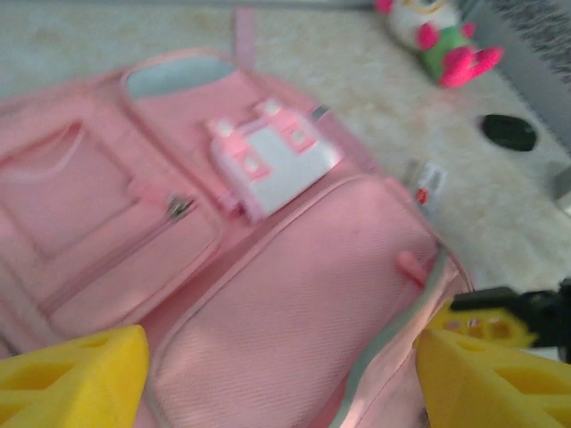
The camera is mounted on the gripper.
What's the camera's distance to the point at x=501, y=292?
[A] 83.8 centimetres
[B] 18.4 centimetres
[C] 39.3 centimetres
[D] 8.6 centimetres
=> [B]
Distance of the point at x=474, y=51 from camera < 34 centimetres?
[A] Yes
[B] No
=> [B]
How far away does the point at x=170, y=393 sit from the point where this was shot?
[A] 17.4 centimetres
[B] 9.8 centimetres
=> [A]
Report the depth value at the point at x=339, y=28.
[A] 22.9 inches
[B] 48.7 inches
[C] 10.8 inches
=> [A]
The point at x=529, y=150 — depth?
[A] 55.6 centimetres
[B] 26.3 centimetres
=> [A]
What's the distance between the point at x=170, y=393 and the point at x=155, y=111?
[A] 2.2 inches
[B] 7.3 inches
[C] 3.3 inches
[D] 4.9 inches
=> [B]
